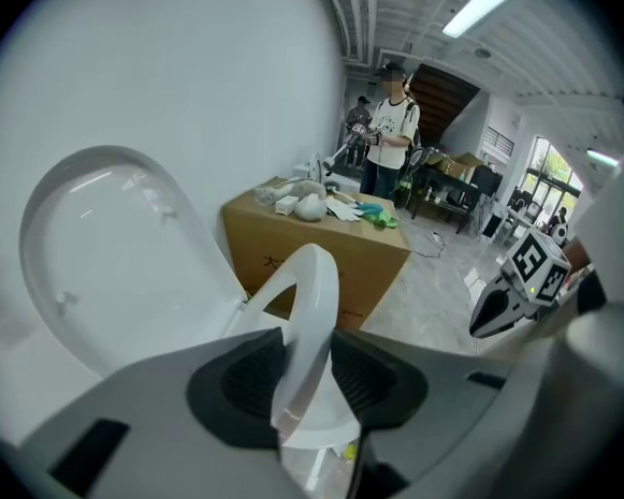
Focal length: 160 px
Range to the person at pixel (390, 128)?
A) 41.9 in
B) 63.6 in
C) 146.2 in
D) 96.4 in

A

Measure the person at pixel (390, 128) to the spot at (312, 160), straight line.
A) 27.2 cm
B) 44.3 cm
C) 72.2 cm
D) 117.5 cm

C

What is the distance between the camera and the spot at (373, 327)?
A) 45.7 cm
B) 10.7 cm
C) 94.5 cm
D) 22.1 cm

C

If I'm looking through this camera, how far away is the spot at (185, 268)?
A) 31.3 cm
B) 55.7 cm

A

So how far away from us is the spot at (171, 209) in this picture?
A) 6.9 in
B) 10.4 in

B

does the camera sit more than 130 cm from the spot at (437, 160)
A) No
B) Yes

B

